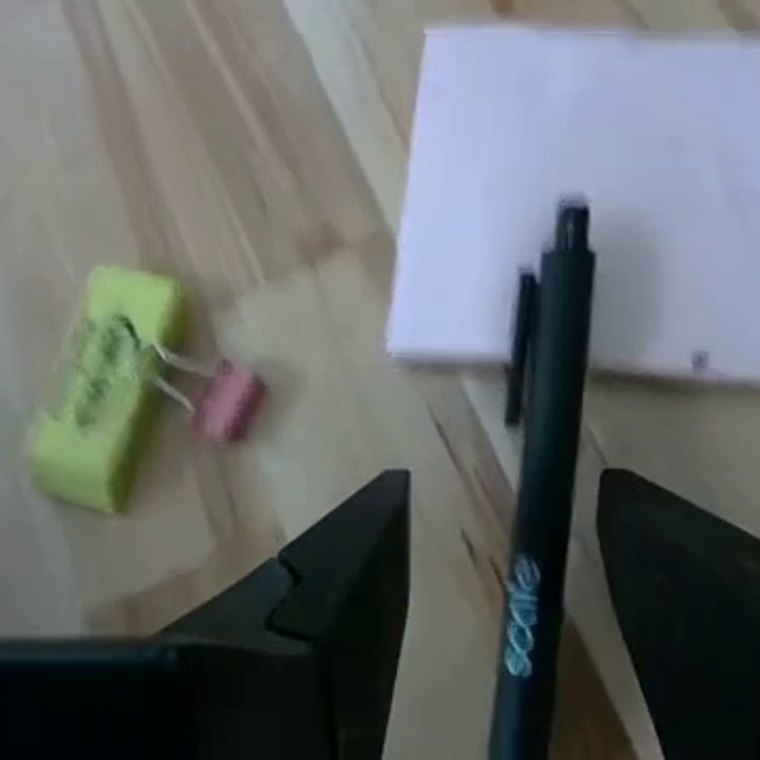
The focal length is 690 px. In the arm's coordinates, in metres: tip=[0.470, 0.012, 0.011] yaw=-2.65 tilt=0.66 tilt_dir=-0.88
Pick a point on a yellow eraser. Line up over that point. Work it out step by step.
Yellow eraser: pixel (89, 423)
Spot straight below the gripper: (517, 509)
Gap right in the image ~ -0.087 m
Gap up in the image ~ 0.019 m
Image right, in the arm's axes = (cos(yaw), sin(yaw)) = (cos(-2.65), sin(-2.65)) = (-0.882, -0.472)
Image up, in the arm's axes = (-sin(yaw), cos(yaw)) = (0.472, -0.882)
Move = gap right * image right + gap up * image up = -0.087 * (-0.882, -0.472) + 0.019 * (0.472, -0.882) = (0.086, 0.024) m
Goal = tip + move = (0.470, 0.012) + (0.086, 0.024) = (0.556, 0.036) m
Length of the move = sqrt(0.086**2 + 0.024**2) = 0.089 m
Already lined up (within 0.02 m)? 0.089 >= 0.02, so no
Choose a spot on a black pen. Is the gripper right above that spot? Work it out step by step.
Black pen: pixel (547, 370)
Spot straight below the gripper: (517, 509)
Gap right in the image ~ 0.006 m
Gap up in the image ~ 0.023 m
Image right, in the arm's axes = (cos(yaw), sin(yaw)) = (cos(-2.65), sin(-2.65)) = (-0.882, -0.472)
Image up, in the arm's axes = (-sin(yaw), cos(yaw)) = (0.472, -0.882)
Move = gap right * image right + gap up * image up = 0.006 * (-0.882, -0.472) + 0.023 * (0.472, -0.882) = (0.006, -0.023) m
Goal = tip + move = (0.470, 0.012) + (0.006, -0.023) = (0.476, -0.011) m
Length of the move = sqrt(0.006**2 + (-0.023)**2) = 0.024 m
Lined up (within 0.02 m)? 0.024 >= 0.02, so no
